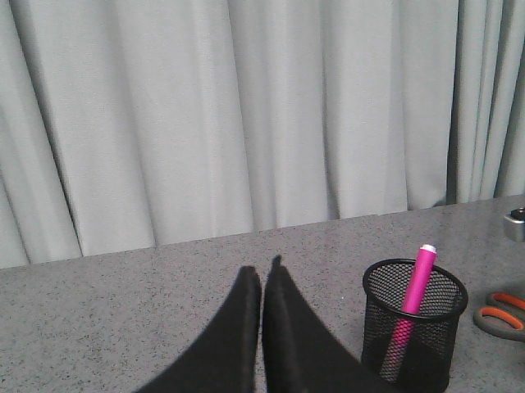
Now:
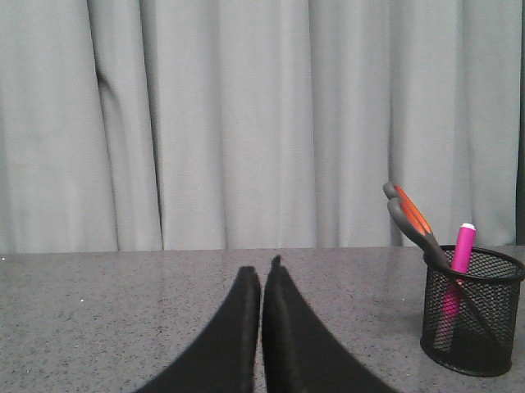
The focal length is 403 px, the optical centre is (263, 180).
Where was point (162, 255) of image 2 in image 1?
[82, 263]
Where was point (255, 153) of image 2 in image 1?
[177, 138]
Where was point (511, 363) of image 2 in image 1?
[449, 378]
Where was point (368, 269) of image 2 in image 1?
[307, 258]
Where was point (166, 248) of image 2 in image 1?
[86, 253]
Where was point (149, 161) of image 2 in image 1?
[48, 162]
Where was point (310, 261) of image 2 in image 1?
[247, 253]
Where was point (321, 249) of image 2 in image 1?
[259, 233]
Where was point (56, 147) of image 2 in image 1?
out of view
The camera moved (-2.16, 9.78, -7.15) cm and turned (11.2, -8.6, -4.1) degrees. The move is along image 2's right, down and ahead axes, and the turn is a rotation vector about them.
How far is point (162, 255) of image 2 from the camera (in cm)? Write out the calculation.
Same point in image 1: (82, 263)
Lens distortion: small
Corrected for the turn = (82, 263) rotated by (-11.2, 8.6, 4.1) degrees = (135, 331)
Disparity in y = 331 - 255 = 76 px
Pixels from centre = 331 - 180 = 151 px
Depth = (focal length × move down - pixels from centre × move ahead) / disparity = (403 × 9.78 - 151 × (-7.15)) / 76 = (3941.34 - (-1079.65)) / 76 = 5020.99 / 76 = 66.1 cm
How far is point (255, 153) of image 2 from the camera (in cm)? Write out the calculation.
Same point in image 1: (177, 138)
Lens distortion: small
Corrected for the turn = (177, 138) rotated by (-11.2, 8.6, 4.1) degrees = (239, 213)
Disparity in y = 213 - 153 = 60 px
Pixels from centre = 213 - 180 = 33 px
Depth = (focal length × move down - pixels from centre × move ahead) / disparity = (403 × 9.78 - 33 × (-7.15)) / 60 = (3941.34 - (-235.95)) / 60 = 4177.29 / 60 = 69.6 cm
